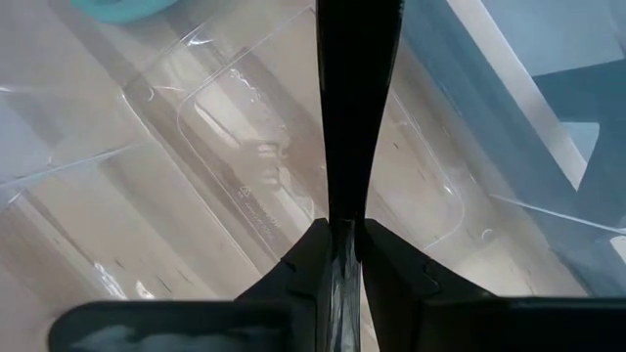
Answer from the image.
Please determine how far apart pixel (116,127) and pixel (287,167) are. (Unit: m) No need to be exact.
0.10
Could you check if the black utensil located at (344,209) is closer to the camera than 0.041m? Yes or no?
No.
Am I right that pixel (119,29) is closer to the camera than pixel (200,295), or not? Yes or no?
Yes.
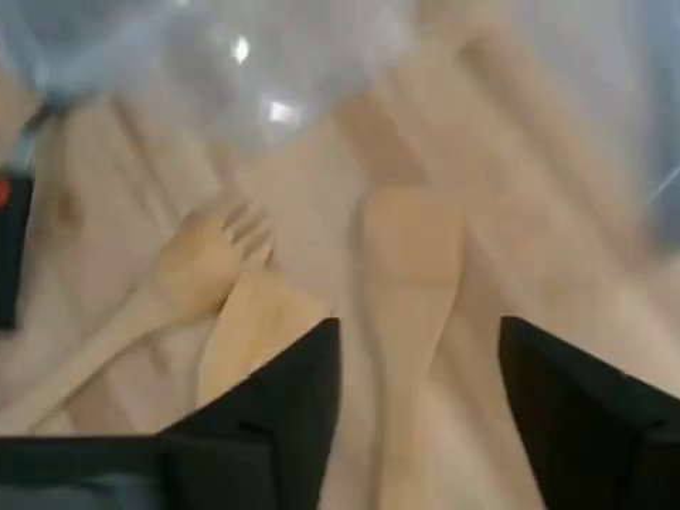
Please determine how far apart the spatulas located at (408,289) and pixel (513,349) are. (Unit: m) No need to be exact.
0.19
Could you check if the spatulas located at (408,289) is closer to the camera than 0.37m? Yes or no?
Yes.
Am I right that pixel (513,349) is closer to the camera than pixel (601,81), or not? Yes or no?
Yes.
